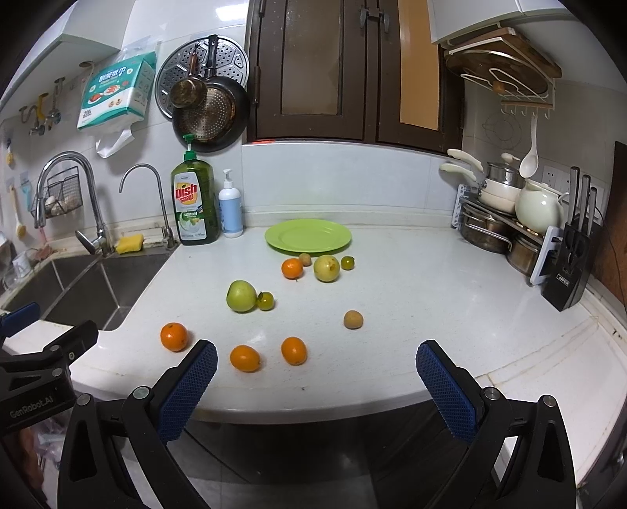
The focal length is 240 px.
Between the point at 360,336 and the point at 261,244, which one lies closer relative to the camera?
the point at 360,336

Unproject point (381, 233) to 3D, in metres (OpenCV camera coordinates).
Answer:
(0.190, -0.107, 0.693)

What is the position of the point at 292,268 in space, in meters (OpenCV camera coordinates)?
(-0.044, -0.003, 0.445)

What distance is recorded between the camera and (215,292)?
1.364ft

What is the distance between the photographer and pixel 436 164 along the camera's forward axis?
0.68 meters

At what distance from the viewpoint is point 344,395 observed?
24.9 cm

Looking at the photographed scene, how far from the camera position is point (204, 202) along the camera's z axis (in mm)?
544

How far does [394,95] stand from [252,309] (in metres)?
0.76

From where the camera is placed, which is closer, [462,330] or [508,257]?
[462,330]

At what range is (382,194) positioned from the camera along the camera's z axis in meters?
0.72

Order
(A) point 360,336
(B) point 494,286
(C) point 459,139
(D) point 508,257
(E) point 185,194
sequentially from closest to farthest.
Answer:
(A) point 360,336, (B) point 494,286, (E) point 185,194, (D) point 508,257, (C) point 459,139

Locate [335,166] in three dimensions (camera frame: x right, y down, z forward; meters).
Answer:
(0.053, -0.301, 0.658)

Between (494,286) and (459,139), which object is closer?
(494,286)

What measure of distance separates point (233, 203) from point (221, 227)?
11.0cm

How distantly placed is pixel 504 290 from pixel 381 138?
58.1 centimetres

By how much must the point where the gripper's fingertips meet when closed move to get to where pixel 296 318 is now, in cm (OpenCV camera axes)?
(-3.3, 3.9, 23.6)

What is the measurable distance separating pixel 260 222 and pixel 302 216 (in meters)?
0.13

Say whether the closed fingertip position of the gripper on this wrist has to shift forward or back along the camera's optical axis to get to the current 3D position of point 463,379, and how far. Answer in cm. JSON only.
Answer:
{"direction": "back", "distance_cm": 5.5}

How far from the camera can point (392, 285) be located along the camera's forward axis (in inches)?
17.74

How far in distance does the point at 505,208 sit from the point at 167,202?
1038 mm

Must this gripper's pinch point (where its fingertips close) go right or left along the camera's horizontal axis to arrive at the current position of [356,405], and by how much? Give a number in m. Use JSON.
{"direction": "right", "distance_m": 0.044}

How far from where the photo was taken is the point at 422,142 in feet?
2.29

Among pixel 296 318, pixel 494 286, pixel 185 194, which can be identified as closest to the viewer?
pixel 296 318

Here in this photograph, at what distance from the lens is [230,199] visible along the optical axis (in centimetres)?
57.7

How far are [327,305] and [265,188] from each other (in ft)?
1.43

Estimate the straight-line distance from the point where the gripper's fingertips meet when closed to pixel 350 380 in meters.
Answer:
0.17

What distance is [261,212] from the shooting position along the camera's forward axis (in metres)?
0.70
